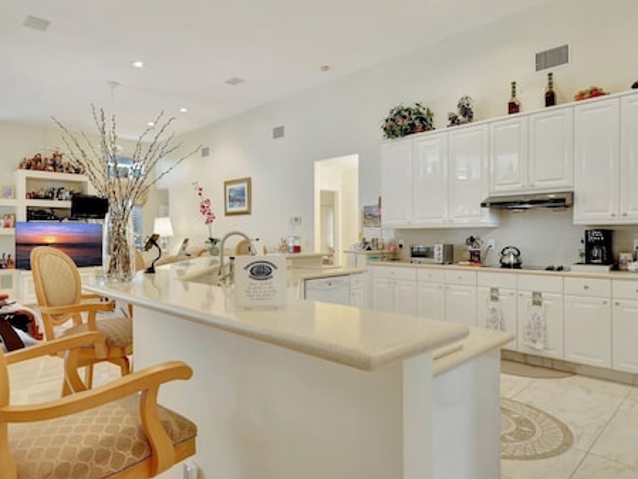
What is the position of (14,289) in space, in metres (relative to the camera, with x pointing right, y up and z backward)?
(-5.74, -0.94, -7.48)

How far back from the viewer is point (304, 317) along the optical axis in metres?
1.02

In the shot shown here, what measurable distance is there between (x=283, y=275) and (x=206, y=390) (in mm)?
650

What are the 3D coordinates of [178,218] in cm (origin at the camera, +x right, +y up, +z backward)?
(-323, 48, -937)

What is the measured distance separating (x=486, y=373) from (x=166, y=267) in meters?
2.25

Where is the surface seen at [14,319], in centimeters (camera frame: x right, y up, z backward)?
(-348, -91, -453)

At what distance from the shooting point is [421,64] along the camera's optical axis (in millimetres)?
5315

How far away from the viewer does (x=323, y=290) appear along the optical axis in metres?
3.90

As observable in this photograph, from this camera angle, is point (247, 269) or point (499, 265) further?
point (499, 265)

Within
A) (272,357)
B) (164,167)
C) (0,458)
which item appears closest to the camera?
(0,458)

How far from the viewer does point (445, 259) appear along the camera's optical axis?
16.2 feet

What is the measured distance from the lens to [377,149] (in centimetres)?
579

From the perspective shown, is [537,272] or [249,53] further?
[249,53]

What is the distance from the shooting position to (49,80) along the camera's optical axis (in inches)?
227

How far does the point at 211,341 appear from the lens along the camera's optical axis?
4.89 feet

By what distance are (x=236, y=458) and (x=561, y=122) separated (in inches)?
158

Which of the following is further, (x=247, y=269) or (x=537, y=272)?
(x=537, y=272)

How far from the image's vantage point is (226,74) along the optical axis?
19.3ft

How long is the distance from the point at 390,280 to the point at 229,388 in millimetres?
3754

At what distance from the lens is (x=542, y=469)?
7.51ft

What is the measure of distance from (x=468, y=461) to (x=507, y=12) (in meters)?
4.69

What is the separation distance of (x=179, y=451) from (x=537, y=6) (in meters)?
5.09

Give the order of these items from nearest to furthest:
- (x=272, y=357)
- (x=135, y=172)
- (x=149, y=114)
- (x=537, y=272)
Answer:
1. (x=272, y=357)
2. (x=135, y=172)
3. (x=537, y=272)
4. (x=149, y=114)
